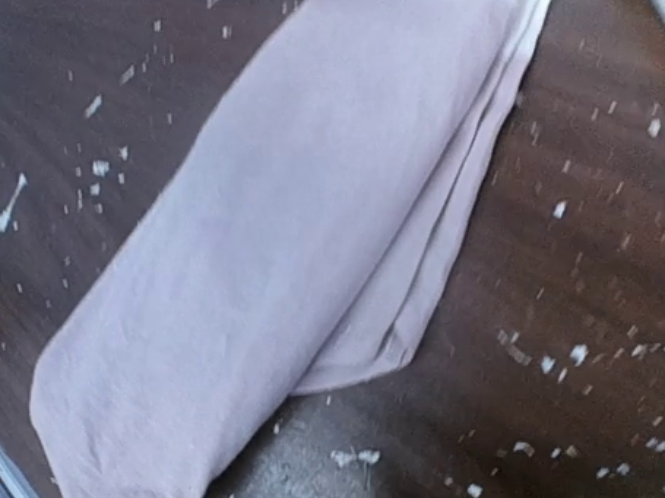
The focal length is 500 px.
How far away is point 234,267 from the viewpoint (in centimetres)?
15.9

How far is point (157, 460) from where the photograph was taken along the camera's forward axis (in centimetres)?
14.1

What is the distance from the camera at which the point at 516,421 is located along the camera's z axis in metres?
0.13

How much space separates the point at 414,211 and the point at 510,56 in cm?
6.2

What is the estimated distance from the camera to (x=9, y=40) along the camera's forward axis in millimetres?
268

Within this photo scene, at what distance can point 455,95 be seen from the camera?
0.14 m

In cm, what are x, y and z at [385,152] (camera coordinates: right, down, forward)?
(1.6, -3.0, 15.1)

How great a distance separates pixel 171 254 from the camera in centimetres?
16.8

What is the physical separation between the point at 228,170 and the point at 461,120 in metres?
0.08

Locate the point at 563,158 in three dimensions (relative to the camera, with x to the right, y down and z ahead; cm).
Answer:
(7.1, -2.8, 14.0)

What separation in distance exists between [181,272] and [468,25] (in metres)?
0.13

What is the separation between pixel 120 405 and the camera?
153 millimetres

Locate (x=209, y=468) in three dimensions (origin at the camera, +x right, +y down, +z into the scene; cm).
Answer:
(-3.7, 6.6, 13.7)

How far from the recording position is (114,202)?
0.19m

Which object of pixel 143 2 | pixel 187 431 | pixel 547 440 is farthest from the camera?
pixel 143 2

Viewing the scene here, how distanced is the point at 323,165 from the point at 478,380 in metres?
0.08

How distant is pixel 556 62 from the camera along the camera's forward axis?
0.15 meters

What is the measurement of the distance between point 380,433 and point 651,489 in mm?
82

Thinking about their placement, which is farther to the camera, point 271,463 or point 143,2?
point 143,2

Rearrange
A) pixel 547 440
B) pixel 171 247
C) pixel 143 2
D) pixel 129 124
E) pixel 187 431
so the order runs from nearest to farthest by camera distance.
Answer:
1. pixel 547 440
2. pixel 187 431
3. pixel 171 247
4. pixel 129 124
5. pixel 143 2

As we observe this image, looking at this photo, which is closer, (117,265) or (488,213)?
(488,213)

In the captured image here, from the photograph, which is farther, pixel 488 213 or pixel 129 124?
pixel 129 124

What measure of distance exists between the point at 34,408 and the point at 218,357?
0.09 metres
